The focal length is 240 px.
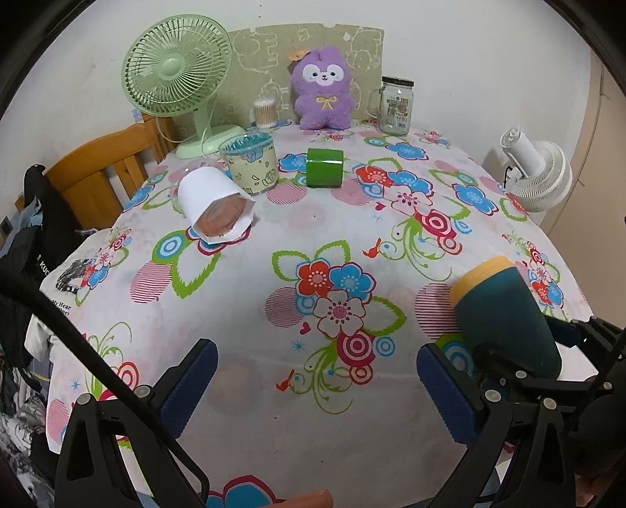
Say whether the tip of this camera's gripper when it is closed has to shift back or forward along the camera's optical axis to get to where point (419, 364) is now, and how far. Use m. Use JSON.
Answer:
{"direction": "back", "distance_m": 0.022}

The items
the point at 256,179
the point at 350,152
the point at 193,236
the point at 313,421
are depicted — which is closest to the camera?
the point at 313,421

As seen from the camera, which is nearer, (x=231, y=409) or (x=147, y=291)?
(x=231, y=409)

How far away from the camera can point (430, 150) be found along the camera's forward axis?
16.69 inches

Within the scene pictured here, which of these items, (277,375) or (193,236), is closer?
(277,375)

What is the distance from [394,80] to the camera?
36.8 cm

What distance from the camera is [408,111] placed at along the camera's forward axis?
1.371ft

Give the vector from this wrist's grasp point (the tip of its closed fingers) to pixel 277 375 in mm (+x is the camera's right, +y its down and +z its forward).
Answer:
(-27, 39, 29)

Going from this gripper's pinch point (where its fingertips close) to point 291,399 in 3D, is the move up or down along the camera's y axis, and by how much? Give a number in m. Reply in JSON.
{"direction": "down", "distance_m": 0.052}

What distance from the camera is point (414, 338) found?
17.4 centimetres

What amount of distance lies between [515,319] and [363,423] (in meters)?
0.127

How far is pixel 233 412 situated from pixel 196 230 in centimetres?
16.4

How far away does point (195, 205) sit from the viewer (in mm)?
206

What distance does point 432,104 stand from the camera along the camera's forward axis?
20.41 inches

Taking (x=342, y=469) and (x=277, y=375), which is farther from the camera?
(x=277, y=375)

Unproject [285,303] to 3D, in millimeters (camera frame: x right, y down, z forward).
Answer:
(-25, 26, 199)

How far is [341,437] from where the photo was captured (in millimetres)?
130

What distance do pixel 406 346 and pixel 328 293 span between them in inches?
3.08

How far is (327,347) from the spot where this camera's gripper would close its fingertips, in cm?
4.8

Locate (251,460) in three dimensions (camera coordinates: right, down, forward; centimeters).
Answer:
(-4.2, 12.4, 11.8)

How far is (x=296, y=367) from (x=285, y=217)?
17.2 centimetres

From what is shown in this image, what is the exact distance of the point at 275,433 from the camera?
0.433 ft

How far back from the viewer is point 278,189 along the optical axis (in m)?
0.311

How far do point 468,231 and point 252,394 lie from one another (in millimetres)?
289

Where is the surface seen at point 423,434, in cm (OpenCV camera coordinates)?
(7.4, 11.1, 12.5)

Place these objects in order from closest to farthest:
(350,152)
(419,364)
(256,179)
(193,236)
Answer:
(419,364) < (193,236) < (256,179) < (350,152)

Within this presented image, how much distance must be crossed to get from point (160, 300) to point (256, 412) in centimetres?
14.4
